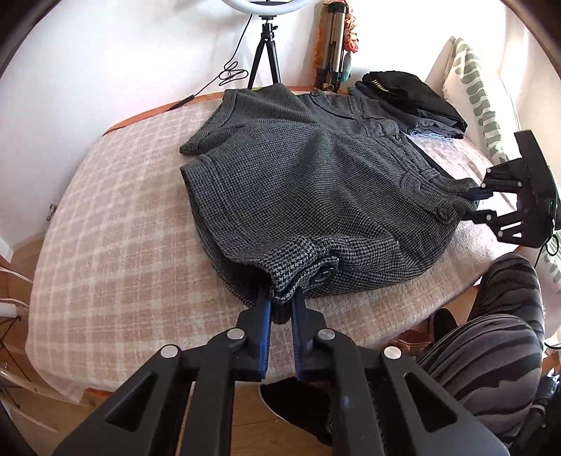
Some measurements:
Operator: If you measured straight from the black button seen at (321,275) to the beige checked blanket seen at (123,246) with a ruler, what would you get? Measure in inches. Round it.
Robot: around 9 inches
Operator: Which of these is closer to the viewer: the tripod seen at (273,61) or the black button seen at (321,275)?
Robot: the black button
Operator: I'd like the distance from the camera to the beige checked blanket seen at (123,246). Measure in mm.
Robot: around 202 millimeters
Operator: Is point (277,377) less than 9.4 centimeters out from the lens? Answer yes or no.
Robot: no
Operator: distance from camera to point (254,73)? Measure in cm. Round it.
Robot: around 42 centimeters
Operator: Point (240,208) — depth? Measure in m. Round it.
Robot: around 0.21 meters
